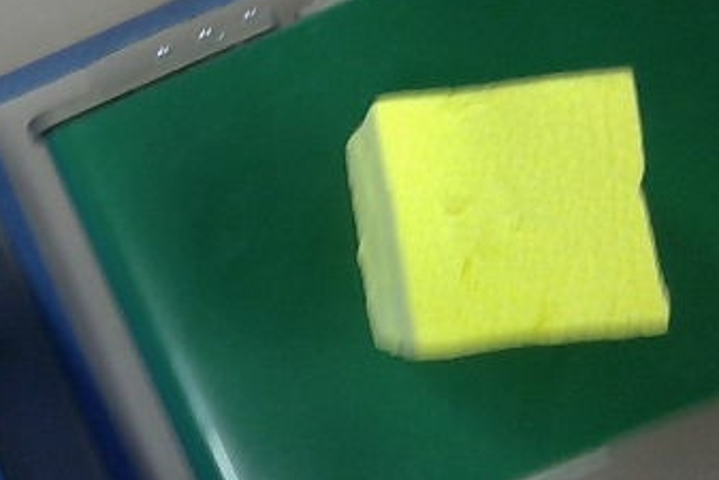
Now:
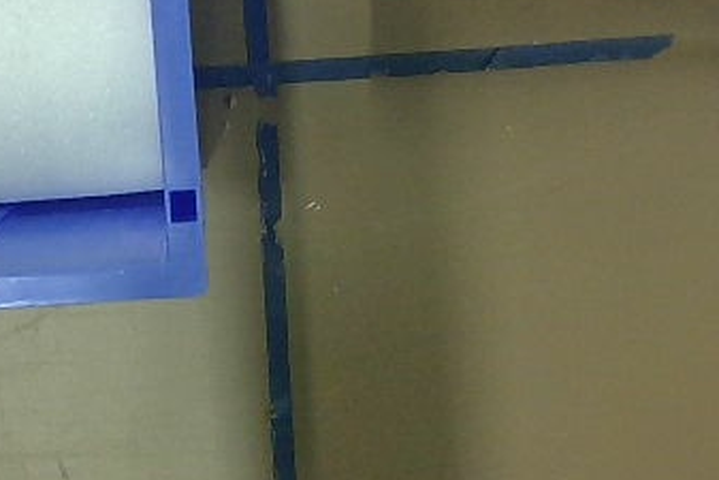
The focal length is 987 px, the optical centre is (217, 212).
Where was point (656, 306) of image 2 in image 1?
out of view
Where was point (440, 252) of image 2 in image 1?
out of view
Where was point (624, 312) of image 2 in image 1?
out of view
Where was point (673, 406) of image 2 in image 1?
out of view
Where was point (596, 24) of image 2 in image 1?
out of view
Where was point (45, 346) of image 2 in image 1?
out of view
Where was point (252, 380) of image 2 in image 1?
out of view
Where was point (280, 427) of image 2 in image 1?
out of view
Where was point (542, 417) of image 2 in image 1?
out of view
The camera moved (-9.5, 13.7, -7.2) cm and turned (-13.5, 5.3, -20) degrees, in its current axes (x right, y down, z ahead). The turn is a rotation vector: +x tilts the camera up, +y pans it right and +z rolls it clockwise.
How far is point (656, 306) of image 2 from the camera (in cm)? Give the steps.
In image 1: out of view, so can't triangulate
Estimated depth ≈ 46.2 cm
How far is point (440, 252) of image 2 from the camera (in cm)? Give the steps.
In image 1: out of view, so can't triangulate
Estimated depth ≈ 45.7 cm
